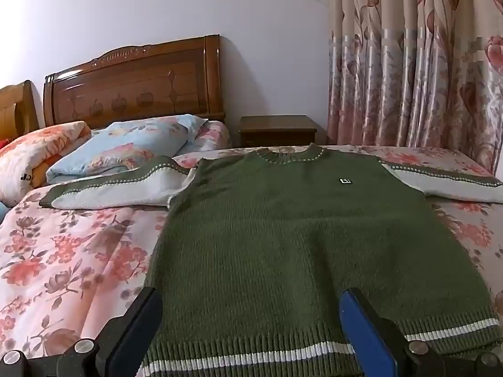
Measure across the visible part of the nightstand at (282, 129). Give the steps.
Physical span ≈ 47.3 cm
Endpoints: (238, 131), (317, 129)
Apparent span = √((317 − 238)² + (131 − 129)²) = 79 px
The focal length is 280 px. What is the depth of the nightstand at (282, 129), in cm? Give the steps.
Depth = focal length × physical span ÷ apparent span = 280 × 47.3 ÷ 79 = 167.6 cm
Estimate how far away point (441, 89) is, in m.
0.56
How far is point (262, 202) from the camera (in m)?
0.43
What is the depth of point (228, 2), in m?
1.45
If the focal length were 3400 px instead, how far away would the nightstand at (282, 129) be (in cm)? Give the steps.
Depth = focal length × physical span ÷ apparent span = 3400 × 47.3 ÷ 79 = 2035.7 cm
